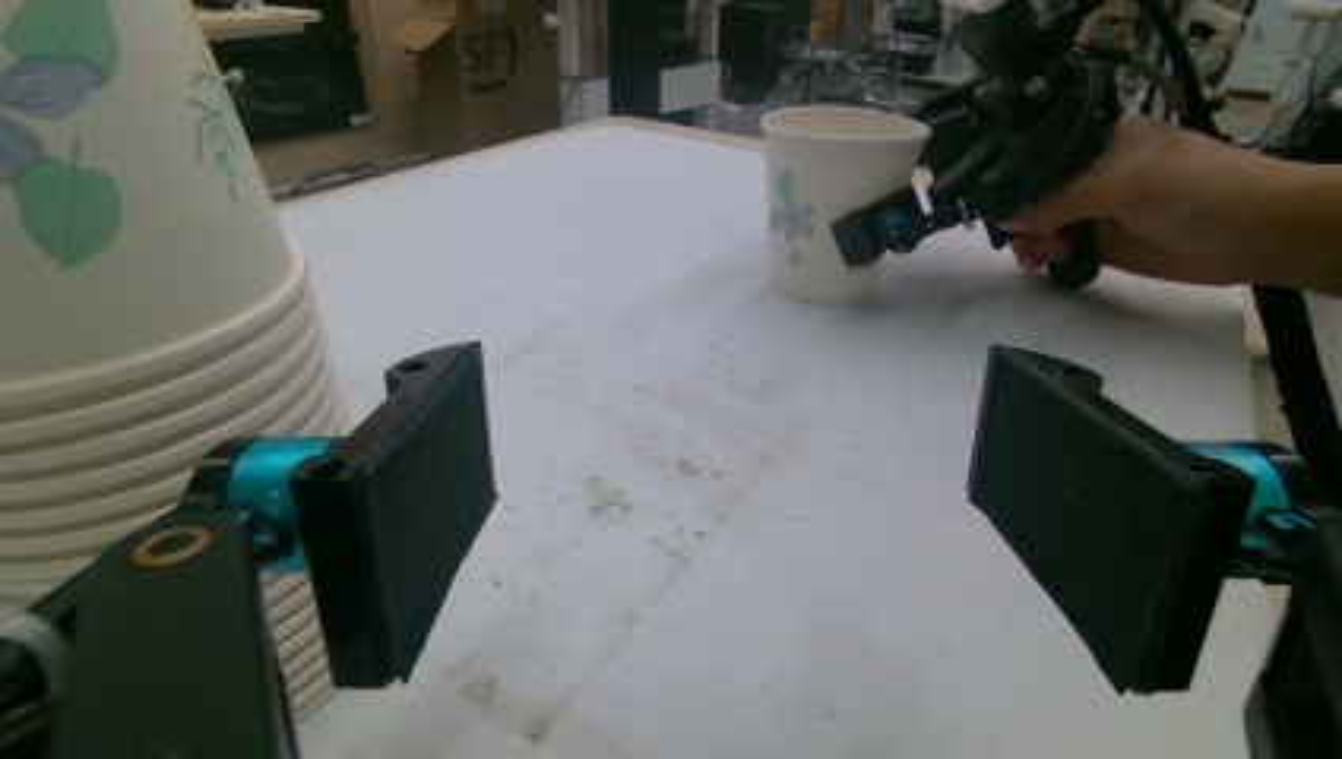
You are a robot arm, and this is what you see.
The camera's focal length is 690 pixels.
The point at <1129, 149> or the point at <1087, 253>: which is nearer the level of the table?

point at <1087, 253>

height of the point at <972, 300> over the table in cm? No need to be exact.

0

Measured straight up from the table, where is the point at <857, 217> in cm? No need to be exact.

5

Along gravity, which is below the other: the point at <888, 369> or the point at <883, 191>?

point at <888, 369>

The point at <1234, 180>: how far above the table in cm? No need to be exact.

8

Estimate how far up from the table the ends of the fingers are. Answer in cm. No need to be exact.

8

